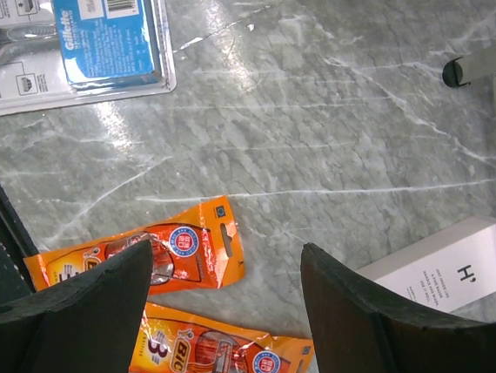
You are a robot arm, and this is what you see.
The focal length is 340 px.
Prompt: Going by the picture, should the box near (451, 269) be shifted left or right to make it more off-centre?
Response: right

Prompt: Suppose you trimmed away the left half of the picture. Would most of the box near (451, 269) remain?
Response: yes

